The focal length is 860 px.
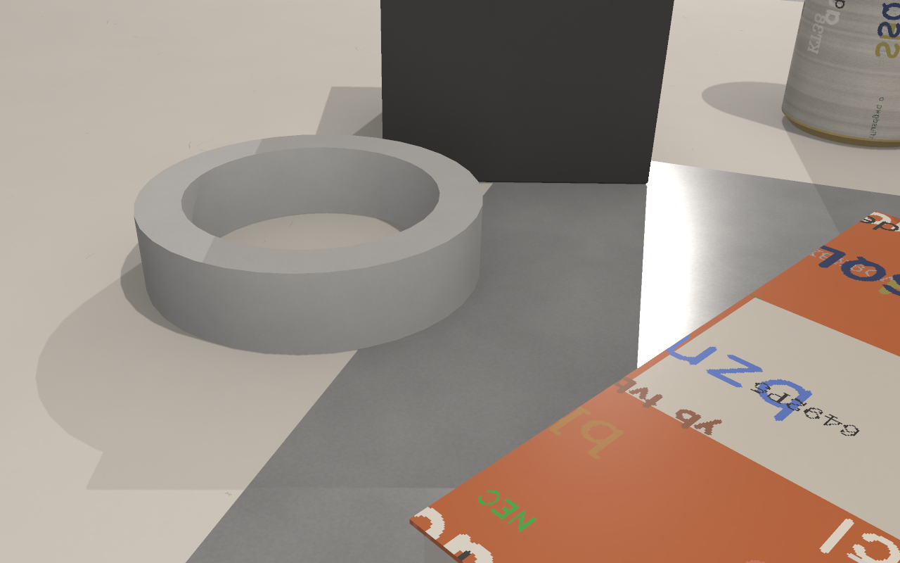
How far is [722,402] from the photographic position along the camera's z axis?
17.0 centimetres

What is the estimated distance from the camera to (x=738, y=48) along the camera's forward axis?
526 mm

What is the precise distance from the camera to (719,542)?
0.453 feet

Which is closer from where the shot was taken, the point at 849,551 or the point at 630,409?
the point at 849,551

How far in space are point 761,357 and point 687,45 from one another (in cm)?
38.7

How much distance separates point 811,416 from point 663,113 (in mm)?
267

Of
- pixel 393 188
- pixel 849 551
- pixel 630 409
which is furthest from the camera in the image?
pixel 393 188

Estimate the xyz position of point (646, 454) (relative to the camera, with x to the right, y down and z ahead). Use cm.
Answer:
(3.6, 3.1, 15.6)

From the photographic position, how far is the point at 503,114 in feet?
1.04

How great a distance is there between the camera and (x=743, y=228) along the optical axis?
0.30 meters

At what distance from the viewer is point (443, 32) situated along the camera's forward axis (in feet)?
0.99

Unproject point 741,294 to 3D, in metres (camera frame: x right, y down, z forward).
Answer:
(0.087, 0.004, 0.259)

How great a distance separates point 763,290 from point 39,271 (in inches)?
8.18

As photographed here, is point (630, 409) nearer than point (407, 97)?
Yes

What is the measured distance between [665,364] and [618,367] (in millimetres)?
43

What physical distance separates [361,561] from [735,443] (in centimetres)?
7.4

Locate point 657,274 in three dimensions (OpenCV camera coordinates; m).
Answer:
(0.065, -0.002, 0.269)

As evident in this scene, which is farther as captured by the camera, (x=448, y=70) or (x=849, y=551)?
(x=448, y=70)

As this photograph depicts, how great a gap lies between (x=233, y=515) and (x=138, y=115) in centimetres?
26.7

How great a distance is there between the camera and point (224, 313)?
0.22 meters

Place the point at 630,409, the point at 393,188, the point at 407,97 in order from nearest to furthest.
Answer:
the point at 630,409
the point at 393,188
the point at 407,97

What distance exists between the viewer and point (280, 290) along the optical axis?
21.7cm

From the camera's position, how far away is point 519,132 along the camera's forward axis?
0.32 m
